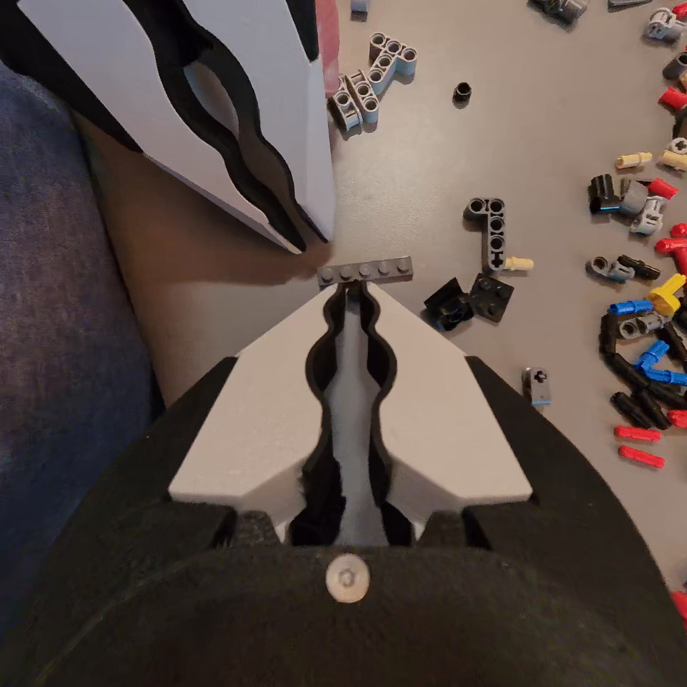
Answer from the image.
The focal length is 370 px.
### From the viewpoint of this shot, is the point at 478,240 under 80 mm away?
No.

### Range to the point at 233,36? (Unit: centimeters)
9.5 cm.

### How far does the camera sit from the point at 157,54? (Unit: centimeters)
9.9 cm.

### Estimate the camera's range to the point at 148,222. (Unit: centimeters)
16.5 cm.

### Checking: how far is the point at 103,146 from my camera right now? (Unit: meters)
0.169 m.

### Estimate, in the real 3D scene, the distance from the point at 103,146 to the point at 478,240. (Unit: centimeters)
17.6 cm.

